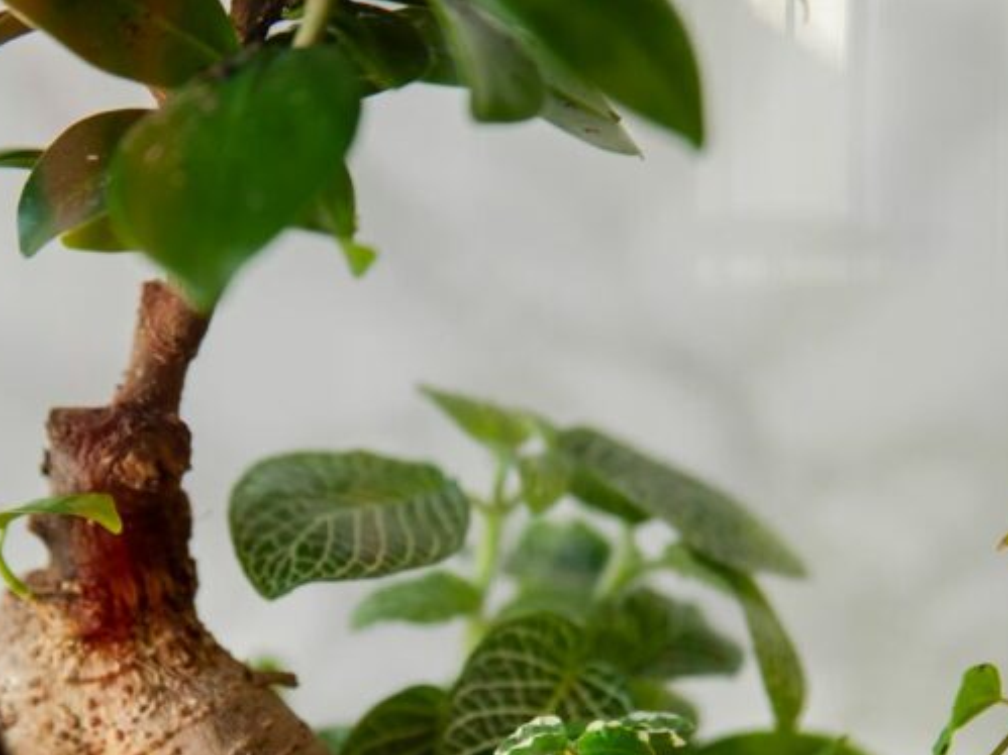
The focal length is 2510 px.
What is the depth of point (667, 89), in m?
0.271
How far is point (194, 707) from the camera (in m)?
0.358
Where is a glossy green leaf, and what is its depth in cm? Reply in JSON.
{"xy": [233, 162], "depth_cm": 28.7}
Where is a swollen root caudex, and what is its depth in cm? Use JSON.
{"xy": [71, 731], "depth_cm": 36.4}
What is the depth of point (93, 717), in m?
0.363
